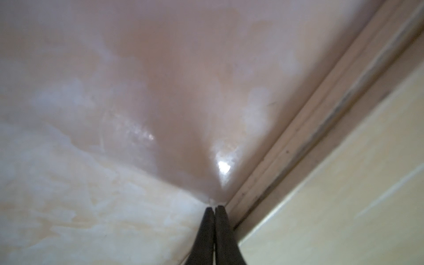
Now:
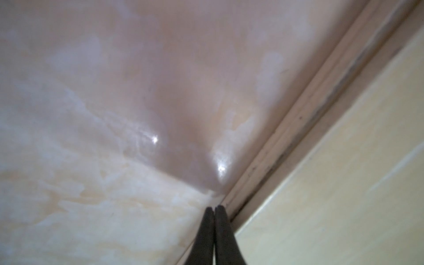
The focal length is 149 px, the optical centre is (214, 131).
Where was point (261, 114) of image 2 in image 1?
[250, 143]
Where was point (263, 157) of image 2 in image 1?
[253, 182]
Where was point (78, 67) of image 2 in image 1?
[61, 107]
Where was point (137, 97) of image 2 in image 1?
[124, 132]
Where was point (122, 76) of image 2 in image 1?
[106, 113]
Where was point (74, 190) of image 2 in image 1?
[65, 217]
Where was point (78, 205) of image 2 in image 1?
[71, 229]
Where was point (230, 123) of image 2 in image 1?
[219, 152]
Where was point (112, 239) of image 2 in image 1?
[107, 257]
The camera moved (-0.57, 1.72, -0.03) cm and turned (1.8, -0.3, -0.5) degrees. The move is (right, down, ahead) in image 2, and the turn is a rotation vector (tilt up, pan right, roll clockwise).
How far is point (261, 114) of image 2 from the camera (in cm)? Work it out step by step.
Same point in image 1: (250, 143)
Lens distortion: small
Corrected for the turn = (250, 143) rotated by (-1.8, 0.3, 0.5) degrees = (251, 148)
Disparity in y = 148 - 114 = 34 px
Pixels from centre = 148 - 131 = 17 px
Depth = (focal length · move down - pixels from centre · move ahead) / disparity = (149 · 1.72 - 17 · (-0.03)) / 34 = (256.28 - (-0.51)) / 34 = 256.79 / 34 = 7.6 cm
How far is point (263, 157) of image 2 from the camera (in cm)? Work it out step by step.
Same point in image 1: (253, 182)
Lens distortion: small
Corrected for the turn = (253, 182) rotated by (-1.8, 0.3, 0.5) degrees = (254, 188)
Disparity in y = 188 - 157 = 31 px
Pixels from centre = 188 - 131 = 57 px
Depth = (focal length · move down - pixels from centre · move ahead) / disparity = (149 · 1.72 - 57 · (-0.03)) / 31 = (256.28 - (-1.71)) / 31 = 257.99 / 31 = 8.3 cm
